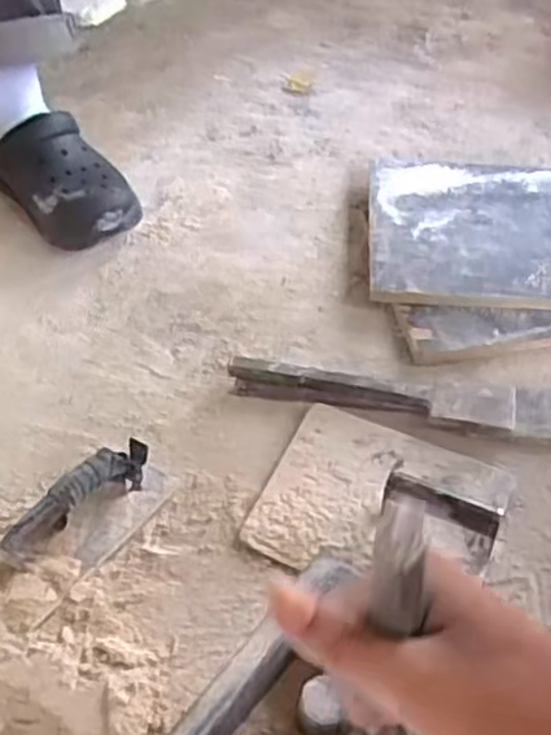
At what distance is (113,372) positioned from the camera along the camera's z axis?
32.86 inches

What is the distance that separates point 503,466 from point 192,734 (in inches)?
15.08

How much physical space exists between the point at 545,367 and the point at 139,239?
46.7cm

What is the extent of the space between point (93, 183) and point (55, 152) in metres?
0.056

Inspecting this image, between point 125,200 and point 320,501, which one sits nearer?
point 320,501

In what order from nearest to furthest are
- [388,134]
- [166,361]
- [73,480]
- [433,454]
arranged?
1. [73,480]
2. [433,454]
3. [166,361]
4. [388,134]

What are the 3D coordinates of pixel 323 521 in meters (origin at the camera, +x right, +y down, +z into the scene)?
(0.042, 0.134, 0.705)

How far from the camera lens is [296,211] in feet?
3.225

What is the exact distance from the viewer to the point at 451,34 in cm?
127.0

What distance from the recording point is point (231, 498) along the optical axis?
29.02 inches

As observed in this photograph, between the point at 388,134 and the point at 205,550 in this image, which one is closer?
the point at 205,550

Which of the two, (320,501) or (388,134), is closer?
(320,501)

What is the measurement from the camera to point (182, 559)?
2.296ft

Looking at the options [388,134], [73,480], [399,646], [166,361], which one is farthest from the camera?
[388,134]

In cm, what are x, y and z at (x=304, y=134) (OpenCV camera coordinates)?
(3.9, -30.8, 109.4)

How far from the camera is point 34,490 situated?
2.453ft

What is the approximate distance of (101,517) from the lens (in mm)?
712

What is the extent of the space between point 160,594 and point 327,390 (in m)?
0.246

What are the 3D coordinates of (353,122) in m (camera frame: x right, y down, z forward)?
(0.105, -0.326, 1.098)

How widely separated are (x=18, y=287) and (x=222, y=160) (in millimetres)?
308

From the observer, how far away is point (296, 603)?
0.302m

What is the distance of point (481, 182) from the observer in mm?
976

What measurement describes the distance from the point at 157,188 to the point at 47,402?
323 mm
